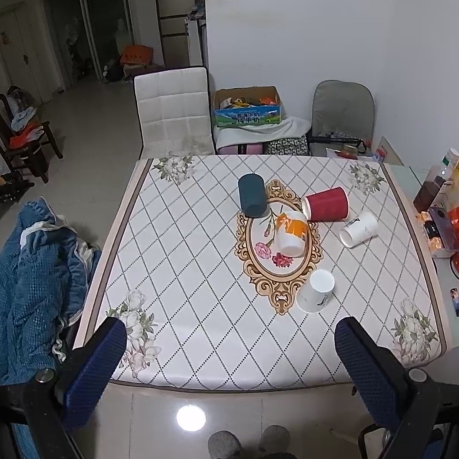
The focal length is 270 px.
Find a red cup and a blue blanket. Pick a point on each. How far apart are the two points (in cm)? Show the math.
Red cup: pixel (330, 204), depth ≈ 63.7 cm
Blue blanket: pixel (32, 291), depth ≈ 80.3 cm
Difference across the image ≈ 104.3 cm
Depth difference = 80.3 − 63.7 = 16.6 cm
Distance = √(difference across the image² + depth difference²) = √(104.3² + 16.6²) = 105.6 cm
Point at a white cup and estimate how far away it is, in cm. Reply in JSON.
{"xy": [313, 297], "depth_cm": 49.7}
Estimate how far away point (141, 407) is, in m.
1.019
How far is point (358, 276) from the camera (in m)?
0.585
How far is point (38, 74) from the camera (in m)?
2.994
